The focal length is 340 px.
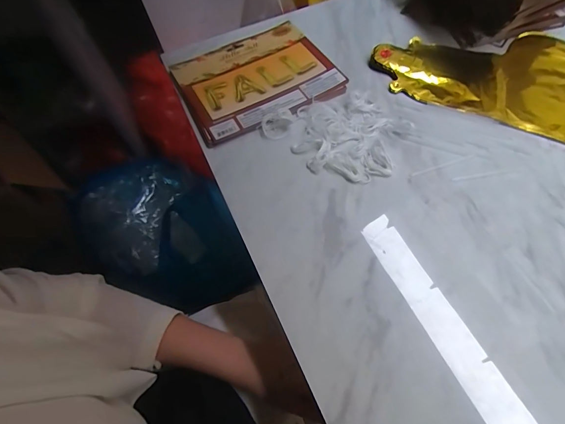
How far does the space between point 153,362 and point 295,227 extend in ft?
0.77

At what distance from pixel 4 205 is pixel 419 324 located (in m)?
0.90

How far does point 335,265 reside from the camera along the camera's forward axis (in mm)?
333

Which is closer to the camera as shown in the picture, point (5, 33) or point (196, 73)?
point (196, 73)

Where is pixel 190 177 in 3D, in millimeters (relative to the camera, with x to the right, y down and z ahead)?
(-231, -87, 901)

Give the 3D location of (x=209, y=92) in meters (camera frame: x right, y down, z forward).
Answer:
(-0.095, -0.159, 0.473)

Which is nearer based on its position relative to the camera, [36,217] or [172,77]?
[172,77]

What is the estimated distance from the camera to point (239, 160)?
1.376 feet

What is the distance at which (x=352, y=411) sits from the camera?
0.27 meters

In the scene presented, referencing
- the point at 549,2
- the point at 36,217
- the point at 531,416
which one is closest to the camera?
the point at 531,416

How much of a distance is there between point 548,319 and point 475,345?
0.07 meters

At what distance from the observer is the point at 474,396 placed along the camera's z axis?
25.7 centimetres

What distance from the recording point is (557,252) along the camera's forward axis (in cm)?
31.3

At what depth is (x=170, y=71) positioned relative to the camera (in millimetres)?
515

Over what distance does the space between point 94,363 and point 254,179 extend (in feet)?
0.77

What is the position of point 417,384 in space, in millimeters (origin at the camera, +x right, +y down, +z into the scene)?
(113, 144, 268)

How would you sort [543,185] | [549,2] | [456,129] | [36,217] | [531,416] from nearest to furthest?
[531,416] < [543,185] < [456,129] < [549,2] < [36,217]

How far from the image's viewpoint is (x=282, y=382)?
40.1 cm

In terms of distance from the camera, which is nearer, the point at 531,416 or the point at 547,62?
the point at 531,416

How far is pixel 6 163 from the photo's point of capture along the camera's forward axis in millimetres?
1101

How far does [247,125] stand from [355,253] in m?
0.22

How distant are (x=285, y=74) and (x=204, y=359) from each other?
0.38 m

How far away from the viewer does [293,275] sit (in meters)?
0.33
